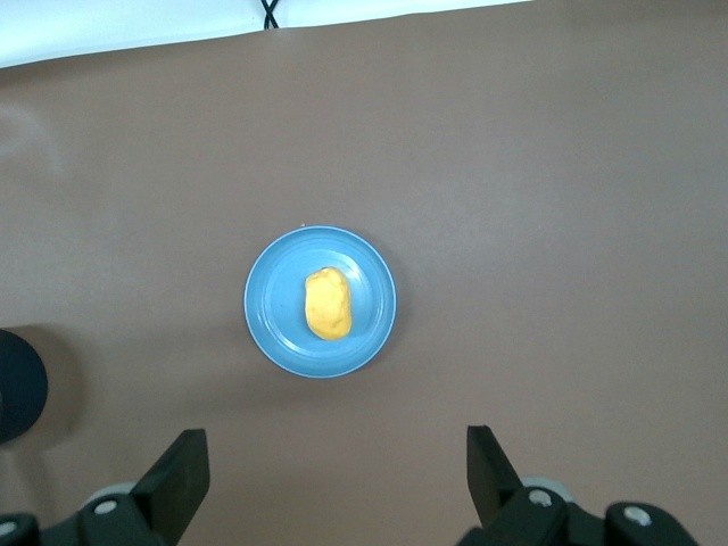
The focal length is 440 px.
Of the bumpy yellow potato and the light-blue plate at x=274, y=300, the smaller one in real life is the bumpy yellow potato.
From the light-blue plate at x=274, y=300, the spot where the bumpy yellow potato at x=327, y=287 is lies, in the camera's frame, 74mm to the right, 19mm up and 42mm back.
